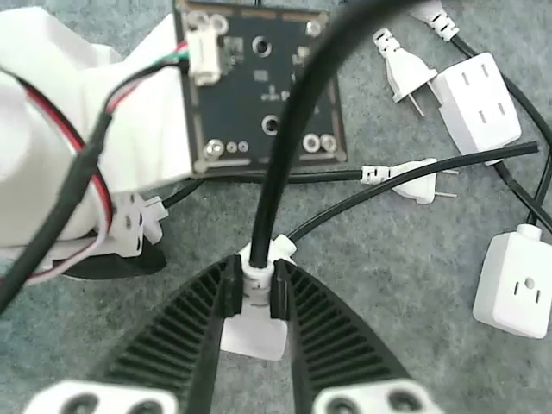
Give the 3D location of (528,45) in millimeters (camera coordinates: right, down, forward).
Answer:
(144, -96, 229)

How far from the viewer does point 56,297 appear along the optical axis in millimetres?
199

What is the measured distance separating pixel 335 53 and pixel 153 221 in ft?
0.472

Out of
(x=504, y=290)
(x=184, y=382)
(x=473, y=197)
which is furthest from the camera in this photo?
(x=473, y=197)

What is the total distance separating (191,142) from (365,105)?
0.158 metres

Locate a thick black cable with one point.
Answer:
(276, 164)

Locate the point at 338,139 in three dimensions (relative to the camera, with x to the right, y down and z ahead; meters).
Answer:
(0.013, -0.016, 0.091)

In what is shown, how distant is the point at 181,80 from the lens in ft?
0.262

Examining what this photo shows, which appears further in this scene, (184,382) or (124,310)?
(124,310)

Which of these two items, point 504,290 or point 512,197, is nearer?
point 504,290

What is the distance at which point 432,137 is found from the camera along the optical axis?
22.1 cm

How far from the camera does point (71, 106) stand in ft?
0.311

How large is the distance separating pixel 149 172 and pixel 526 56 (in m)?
0.235

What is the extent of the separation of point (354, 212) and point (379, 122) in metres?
0.053

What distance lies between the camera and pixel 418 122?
22.1 centimetres

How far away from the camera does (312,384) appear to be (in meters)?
0.082

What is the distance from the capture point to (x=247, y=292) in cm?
12.6

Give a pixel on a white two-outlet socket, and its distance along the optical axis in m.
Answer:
(479,99), 0.202 m

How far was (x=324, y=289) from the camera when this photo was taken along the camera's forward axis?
113 mm
